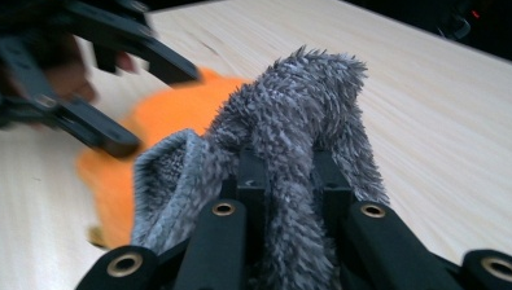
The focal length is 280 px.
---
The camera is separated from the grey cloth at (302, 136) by 9 centimetres.
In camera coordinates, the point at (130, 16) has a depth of 18 centimetres.
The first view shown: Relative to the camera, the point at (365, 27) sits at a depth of 48 centimetres.
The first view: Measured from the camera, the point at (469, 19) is 153 centimetres away.
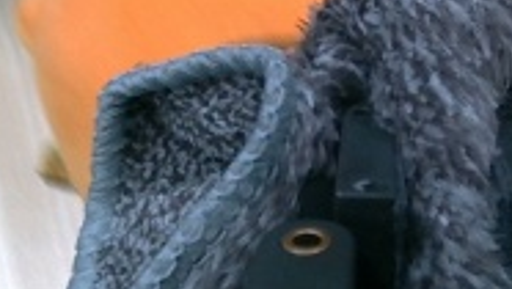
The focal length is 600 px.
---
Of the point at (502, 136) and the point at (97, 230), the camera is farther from the point at (97, 230).
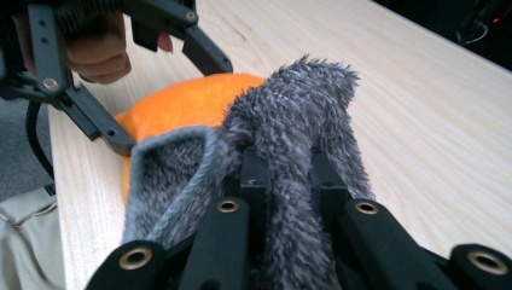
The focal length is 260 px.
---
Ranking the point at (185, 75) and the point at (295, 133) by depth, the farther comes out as the point at (185, 75).
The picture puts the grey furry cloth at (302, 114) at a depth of 9 centimetres.
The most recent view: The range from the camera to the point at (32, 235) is 28 centimetres.
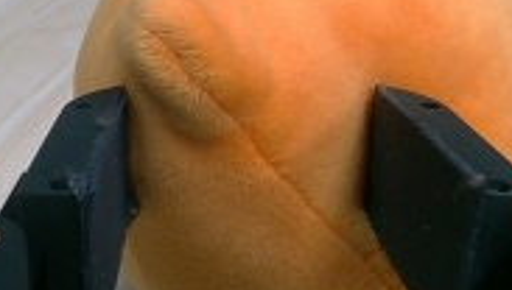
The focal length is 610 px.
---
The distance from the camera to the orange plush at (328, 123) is 9 centimetres.
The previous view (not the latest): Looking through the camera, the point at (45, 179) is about 99 centimetres away.
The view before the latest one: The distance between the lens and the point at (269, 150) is 8 centimetres.
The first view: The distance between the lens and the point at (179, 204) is 9 centimetres.
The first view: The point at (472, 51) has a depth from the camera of 42 centimetres.
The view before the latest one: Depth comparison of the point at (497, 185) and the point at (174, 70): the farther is the point at (174, 70).
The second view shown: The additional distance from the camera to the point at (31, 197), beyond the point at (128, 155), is 9 centimetres.
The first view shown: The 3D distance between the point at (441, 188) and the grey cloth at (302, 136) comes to 20 centimetres.
